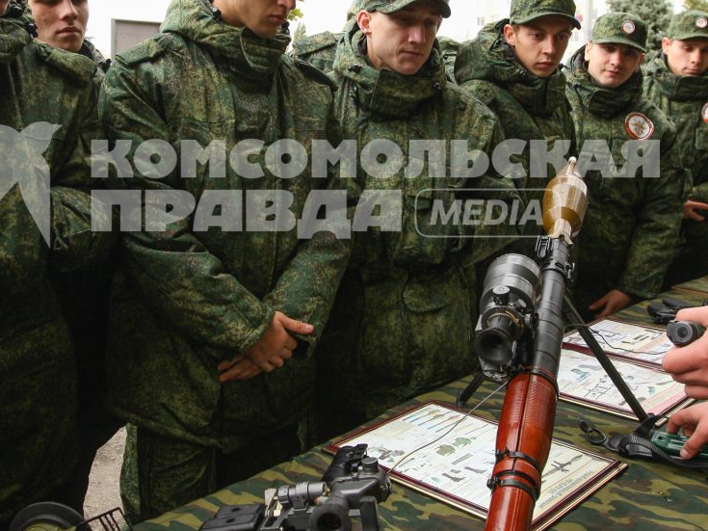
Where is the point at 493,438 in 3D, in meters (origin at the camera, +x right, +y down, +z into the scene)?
(0.41, 0.51, 2.51)

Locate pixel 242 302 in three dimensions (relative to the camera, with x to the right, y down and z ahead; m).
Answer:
(-0.38, 0.11, 2.61)

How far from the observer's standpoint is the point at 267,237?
293 cm

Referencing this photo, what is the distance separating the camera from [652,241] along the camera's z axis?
4.80m

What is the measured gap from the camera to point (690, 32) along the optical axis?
5.29 metres

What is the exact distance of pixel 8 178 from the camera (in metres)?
2.29

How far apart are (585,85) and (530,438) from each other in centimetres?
371

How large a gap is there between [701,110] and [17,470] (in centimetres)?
478

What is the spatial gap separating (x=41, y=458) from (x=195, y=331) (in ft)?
2.07

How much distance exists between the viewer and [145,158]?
8.74ft

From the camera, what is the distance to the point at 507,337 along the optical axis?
1.89 metres

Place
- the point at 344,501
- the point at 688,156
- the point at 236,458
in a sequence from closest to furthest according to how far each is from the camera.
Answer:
the point at 344,501 → the point at 236,458 → the point at 688,156

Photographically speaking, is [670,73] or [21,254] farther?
[670,73]

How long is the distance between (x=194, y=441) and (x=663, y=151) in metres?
3.57

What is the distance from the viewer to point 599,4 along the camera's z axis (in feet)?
150

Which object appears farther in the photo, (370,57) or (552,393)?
(370,57)

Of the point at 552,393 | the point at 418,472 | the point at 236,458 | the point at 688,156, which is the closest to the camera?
the point at 552,393

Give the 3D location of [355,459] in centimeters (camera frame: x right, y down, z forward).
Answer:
(0, 42, 183)

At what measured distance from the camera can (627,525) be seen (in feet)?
6.89

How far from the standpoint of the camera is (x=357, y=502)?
1.60 m

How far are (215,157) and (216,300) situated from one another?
1.78ft

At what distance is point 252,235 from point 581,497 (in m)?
1.38
